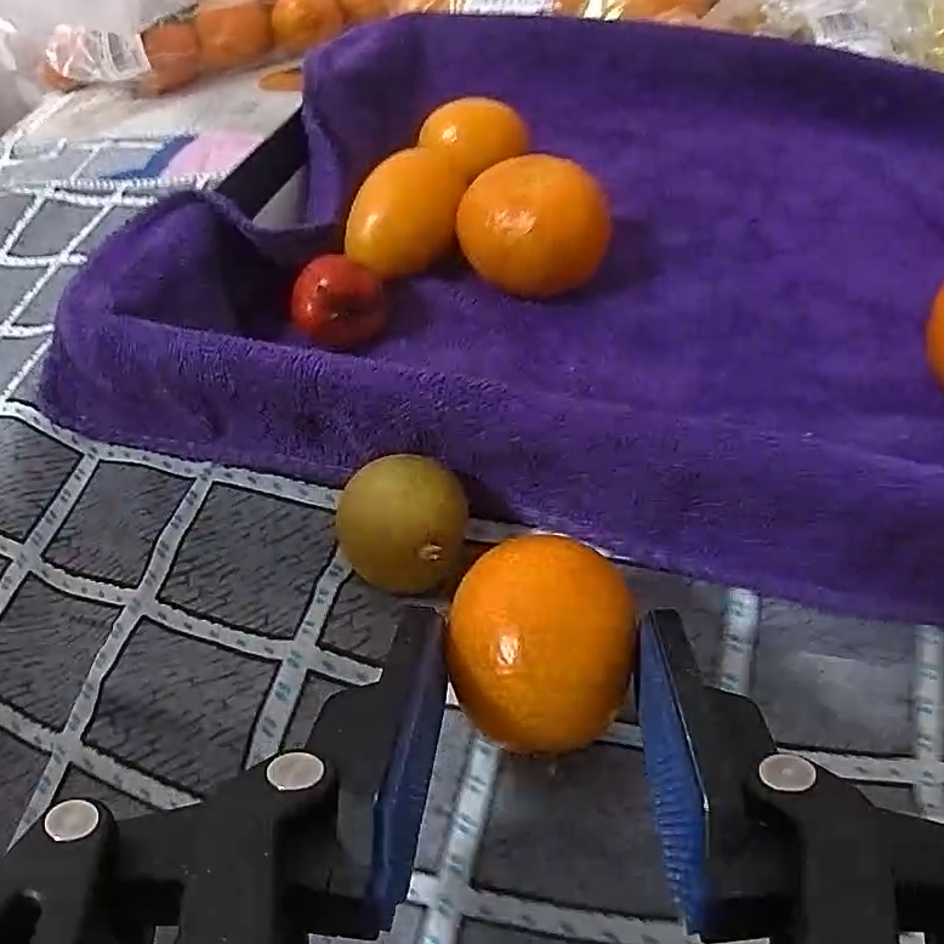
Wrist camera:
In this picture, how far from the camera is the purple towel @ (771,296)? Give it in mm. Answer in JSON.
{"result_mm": 198}

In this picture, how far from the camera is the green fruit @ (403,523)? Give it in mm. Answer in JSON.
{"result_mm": 138}

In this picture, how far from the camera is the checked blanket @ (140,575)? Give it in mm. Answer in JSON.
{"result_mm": 153}

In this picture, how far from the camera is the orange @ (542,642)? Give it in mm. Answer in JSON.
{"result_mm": 106}

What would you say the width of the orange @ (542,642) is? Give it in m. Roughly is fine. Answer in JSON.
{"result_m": 0.03}

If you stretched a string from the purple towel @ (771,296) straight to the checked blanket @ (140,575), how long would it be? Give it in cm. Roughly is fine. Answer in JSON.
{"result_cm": 18}

